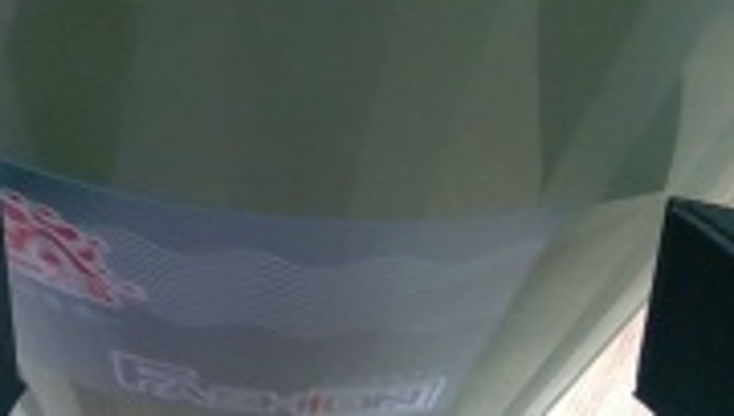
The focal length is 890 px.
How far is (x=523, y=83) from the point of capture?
0.08 metres

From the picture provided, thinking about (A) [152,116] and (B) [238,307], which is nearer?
(A) [152,116]

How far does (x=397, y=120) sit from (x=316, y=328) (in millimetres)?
32

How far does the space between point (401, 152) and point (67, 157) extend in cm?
3.2

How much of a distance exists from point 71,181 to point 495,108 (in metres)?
0.04

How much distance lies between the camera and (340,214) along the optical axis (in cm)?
8.5

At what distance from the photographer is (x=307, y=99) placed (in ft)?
0.24

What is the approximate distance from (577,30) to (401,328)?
4.2cm

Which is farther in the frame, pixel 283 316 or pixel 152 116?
pixel 283 316

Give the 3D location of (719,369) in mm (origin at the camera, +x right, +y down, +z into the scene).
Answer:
(35, 16, 92)

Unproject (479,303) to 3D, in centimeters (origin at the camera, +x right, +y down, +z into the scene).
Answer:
(1.2, 1.1, 10.2)

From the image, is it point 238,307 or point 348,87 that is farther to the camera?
point 238,307

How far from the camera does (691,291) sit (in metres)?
0.10

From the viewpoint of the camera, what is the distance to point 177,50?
7.0 centimetres

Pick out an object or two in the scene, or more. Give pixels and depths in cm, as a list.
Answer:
- green bin (295,59): 7.0 cm

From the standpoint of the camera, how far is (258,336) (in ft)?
0.33

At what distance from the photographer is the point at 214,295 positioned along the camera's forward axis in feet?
0.31

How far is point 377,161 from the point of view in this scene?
3.15 inches
